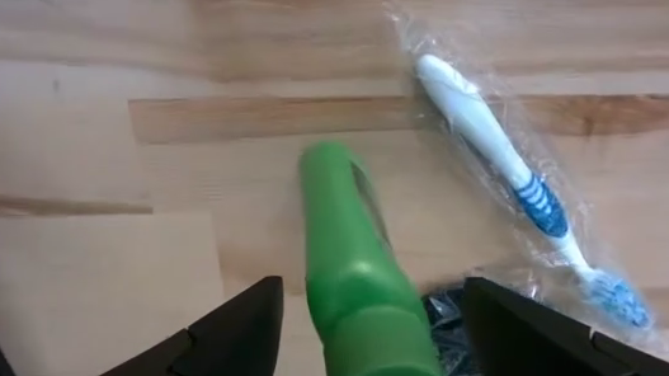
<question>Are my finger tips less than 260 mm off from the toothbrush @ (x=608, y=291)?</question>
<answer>yes</answer>
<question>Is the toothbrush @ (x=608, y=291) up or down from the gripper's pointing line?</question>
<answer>down</answer>
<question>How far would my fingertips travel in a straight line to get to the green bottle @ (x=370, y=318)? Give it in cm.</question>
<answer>3.4</answer>
